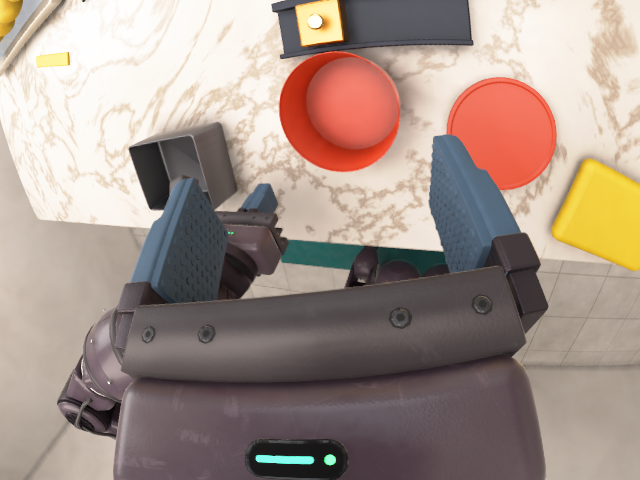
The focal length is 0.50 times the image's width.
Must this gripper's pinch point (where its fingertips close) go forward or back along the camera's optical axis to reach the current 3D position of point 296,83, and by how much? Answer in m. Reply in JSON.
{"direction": "forward", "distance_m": 0.233}

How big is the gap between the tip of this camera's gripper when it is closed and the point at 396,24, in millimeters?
306

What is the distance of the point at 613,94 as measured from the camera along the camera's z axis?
0.822 feet

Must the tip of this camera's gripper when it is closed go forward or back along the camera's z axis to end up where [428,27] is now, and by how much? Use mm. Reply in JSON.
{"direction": "forward", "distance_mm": 167}

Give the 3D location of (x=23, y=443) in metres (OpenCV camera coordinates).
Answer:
(-2.011, 1.380, 1.147)

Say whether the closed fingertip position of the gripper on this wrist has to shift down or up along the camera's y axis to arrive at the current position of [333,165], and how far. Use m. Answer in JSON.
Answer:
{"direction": "up", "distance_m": 0.072}

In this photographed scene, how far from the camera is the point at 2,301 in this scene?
120.4cm

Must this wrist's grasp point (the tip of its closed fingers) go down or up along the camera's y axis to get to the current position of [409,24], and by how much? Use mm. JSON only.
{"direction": "up", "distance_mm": 231}

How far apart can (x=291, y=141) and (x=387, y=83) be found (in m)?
0.144

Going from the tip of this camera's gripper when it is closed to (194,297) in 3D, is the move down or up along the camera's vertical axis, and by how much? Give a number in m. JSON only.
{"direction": "down", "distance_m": 0.042}

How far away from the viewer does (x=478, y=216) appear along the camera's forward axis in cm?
8.2

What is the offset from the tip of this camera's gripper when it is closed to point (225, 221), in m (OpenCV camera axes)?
(-0.111, -0.001, 0.237)

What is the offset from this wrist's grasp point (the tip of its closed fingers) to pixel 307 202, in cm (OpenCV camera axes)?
(-1.9, -3.9, 37.7)

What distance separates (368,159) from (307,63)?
0.454 ft

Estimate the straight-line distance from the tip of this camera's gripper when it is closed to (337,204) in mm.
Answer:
363

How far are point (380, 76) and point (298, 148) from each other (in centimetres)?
14.1

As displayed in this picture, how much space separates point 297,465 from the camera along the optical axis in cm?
4.6

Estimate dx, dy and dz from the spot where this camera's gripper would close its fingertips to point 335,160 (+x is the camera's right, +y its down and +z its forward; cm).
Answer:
(2.1, -8.2, 27.2)

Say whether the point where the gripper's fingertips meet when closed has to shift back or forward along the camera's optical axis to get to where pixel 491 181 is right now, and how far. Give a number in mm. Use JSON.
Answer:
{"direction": "back", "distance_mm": 41}

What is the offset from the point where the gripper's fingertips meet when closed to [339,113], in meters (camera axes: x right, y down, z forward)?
(0.028, -0.150, 0.277)
